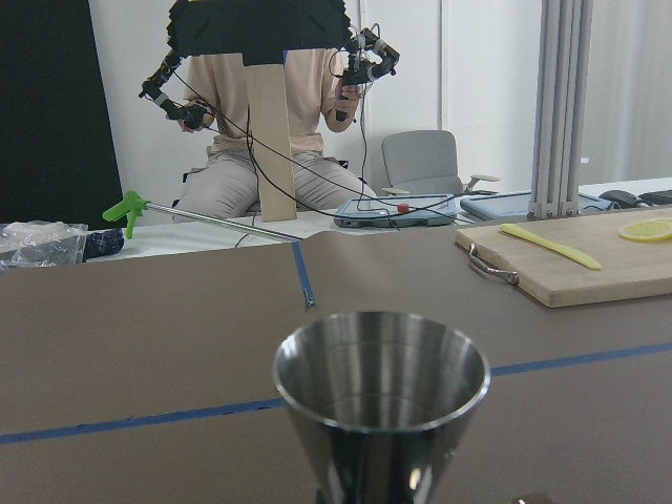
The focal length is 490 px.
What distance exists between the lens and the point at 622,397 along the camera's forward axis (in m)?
0.312

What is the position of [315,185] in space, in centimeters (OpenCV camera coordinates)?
(-6.8, -22.4, 157.7)

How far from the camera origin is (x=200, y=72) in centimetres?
165.3

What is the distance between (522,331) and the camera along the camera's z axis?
40.6 centimetres

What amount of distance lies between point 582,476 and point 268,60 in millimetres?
1157

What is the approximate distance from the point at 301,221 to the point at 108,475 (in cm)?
104.0

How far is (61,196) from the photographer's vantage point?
2.316 metres

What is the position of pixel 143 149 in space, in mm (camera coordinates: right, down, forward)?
(-950, -517, 2401)

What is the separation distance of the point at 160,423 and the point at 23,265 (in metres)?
0.741

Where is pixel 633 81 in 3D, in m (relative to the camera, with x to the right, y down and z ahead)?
(1.487, -0.868, 2.434)

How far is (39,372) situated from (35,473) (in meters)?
0.137

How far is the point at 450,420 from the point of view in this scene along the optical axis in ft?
0.567

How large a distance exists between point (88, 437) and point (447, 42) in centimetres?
266.5

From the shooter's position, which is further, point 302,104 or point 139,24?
point 139,24

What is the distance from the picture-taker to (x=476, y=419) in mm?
301

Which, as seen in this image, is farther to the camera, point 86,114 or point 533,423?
point 86,114

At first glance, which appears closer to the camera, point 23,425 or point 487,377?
point 487,377

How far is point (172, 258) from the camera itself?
675 mm

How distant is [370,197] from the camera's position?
4.625 feet

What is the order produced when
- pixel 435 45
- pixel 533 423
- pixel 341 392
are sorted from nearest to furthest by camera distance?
pixel 341 392
pixel 533 423
pixel 435 45

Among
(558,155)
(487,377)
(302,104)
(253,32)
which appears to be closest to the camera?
(487,377)

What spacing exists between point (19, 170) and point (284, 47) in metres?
1.697

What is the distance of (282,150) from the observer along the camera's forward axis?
4.158ft
